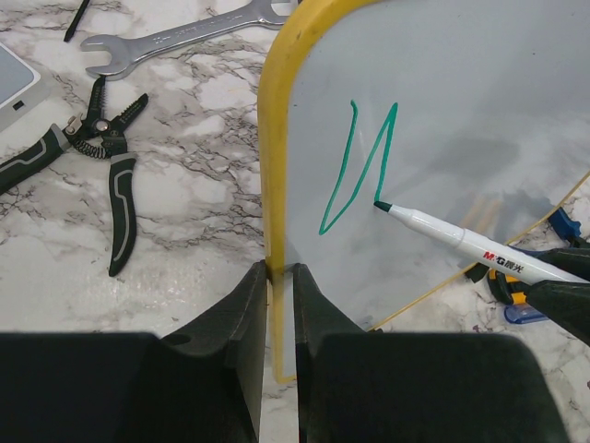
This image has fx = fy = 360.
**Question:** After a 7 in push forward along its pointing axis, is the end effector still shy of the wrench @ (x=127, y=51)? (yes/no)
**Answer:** Yes.

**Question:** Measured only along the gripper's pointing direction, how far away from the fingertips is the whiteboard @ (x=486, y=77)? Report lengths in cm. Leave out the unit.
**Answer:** 3.2

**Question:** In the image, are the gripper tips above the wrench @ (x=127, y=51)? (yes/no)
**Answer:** No.

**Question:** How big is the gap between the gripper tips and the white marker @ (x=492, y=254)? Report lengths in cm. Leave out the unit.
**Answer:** 8.2

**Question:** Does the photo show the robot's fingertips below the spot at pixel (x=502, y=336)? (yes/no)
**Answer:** No.

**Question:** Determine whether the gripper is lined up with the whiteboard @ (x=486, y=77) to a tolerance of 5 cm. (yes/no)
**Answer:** No.

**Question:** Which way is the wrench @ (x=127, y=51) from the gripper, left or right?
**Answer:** left

